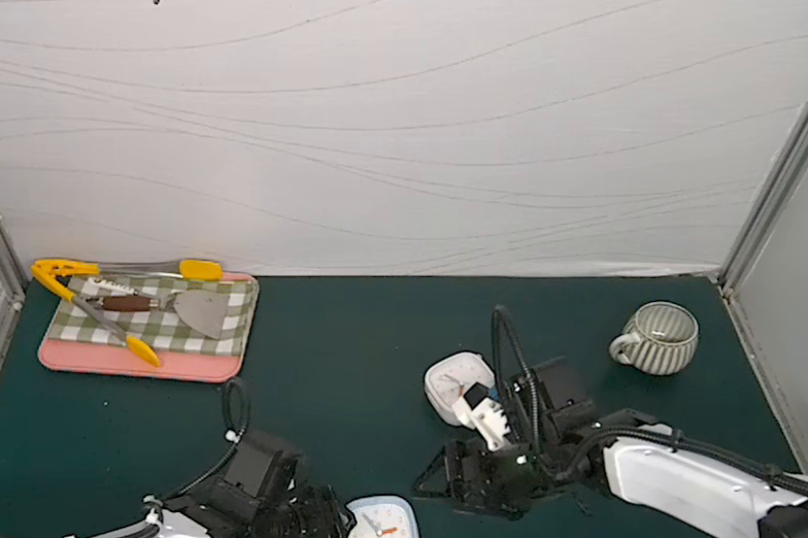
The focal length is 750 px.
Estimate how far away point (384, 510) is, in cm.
93.9
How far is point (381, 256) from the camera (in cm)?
125.8
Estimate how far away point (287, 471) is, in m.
0.74
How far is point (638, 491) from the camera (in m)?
0.65
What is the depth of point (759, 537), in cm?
50.0
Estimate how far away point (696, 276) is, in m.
1.26
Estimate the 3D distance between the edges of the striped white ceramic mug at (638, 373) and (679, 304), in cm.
13.0
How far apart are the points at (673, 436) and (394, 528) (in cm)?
39.7
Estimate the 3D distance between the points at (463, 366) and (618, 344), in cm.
22.3
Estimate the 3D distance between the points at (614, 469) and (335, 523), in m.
0.31
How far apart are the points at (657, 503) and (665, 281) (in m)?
0.71
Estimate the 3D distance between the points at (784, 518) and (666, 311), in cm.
67.3
